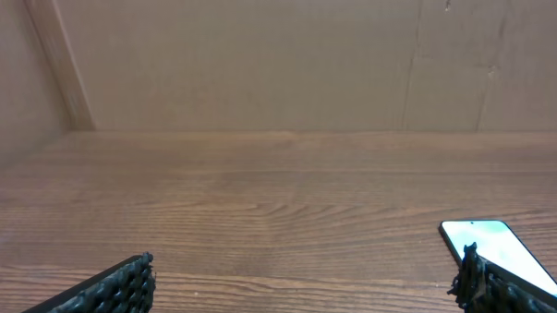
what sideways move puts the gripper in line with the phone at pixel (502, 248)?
21.8 centimetres right
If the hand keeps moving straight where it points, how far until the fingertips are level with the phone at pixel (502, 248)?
around 17.4 centimetres
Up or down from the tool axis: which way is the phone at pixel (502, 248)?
down
